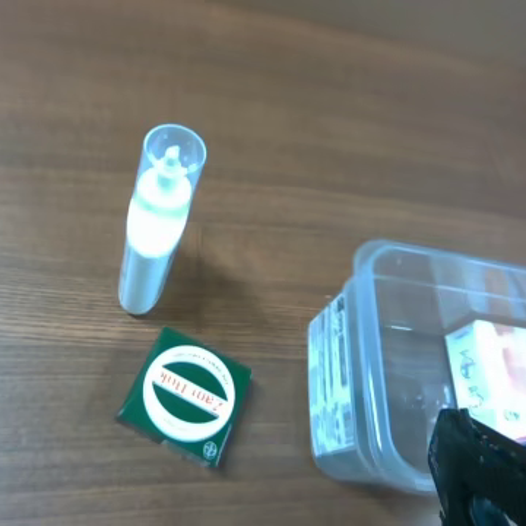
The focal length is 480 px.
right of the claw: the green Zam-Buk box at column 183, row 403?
no
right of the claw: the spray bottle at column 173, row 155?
no
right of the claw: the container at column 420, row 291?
yes
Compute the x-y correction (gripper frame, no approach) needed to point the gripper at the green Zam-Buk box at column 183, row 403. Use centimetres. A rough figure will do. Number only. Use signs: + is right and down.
[-1, 13]
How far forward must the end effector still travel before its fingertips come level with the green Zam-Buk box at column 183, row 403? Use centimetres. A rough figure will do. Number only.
14
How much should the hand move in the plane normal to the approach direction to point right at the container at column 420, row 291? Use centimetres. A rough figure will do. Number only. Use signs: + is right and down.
[14, 8]
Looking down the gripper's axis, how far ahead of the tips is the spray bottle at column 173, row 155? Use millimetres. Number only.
153
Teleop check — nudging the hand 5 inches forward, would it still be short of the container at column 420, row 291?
yes
